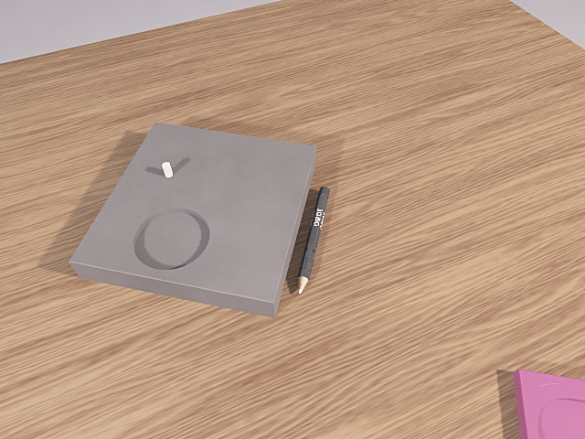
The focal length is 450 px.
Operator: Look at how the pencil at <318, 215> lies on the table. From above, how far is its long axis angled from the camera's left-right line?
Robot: approximately 77°
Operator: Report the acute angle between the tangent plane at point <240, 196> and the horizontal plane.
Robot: approximately 0°
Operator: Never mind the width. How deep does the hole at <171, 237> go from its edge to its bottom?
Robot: approximately 0.5 cm
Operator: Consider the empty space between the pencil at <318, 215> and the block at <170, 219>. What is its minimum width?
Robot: approximately 0.8 cm
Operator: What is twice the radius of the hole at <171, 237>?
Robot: approximately 5.1 cm
